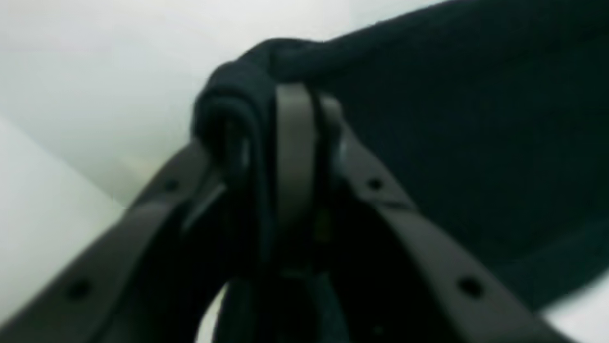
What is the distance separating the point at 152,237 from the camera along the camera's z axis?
0.235ft

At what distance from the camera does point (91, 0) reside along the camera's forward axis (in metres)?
0.454

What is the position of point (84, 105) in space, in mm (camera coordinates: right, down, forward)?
(-287, -86, 559)

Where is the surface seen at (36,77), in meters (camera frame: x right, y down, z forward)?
(-0.327, -0.114, 0.517)

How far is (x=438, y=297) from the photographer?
0.062 meters

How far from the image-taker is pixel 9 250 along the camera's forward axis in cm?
46.6

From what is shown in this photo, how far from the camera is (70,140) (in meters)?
0.606

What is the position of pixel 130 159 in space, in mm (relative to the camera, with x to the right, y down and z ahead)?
(-258, -18, 646)

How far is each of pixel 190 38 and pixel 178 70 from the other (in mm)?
48

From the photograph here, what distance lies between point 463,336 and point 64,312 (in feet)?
0.167

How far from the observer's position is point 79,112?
56.8cm

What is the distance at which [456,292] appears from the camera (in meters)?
0.064

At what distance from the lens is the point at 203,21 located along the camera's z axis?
1.581ft

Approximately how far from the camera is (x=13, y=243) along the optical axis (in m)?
0.475
